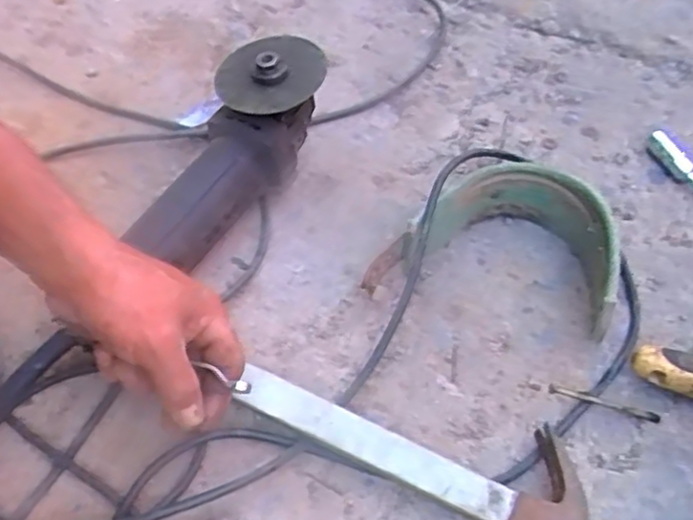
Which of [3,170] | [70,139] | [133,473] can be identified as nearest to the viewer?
[3,170]

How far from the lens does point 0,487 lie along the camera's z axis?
0.46m

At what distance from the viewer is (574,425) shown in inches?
20.02

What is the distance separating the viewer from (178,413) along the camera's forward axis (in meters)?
0.41

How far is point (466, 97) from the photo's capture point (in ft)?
2.31

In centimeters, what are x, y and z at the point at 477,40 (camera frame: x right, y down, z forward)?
(14.2, -23.8, 75.8)

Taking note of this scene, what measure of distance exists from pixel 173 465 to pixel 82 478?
0.200ft

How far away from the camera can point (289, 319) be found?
0.54 m

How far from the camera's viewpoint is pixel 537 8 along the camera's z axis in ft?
2.60

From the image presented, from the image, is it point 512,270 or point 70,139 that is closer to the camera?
point 512,270

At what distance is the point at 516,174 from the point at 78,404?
383mm

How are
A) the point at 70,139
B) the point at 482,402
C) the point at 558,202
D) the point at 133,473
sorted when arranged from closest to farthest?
1. the point at 133,473
2. the point at 482,402
3. the point at 558,202
4. the point at 70,139

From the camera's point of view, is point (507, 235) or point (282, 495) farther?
point (507, 235)

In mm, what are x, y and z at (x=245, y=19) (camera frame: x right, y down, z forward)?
(-114, -269, 767)

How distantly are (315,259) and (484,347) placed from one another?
0.15m

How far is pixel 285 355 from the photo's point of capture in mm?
527

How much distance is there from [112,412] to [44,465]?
0.06 meters

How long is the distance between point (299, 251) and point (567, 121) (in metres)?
0.31

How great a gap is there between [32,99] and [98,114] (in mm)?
69

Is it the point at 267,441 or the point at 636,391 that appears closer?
the point at 267,441

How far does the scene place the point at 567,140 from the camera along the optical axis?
67.8 centimetres

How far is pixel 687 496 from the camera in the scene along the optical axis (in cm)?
48.9

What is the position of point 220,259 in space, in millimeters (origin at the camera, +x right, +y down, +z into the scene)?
(-105, 0, 569)
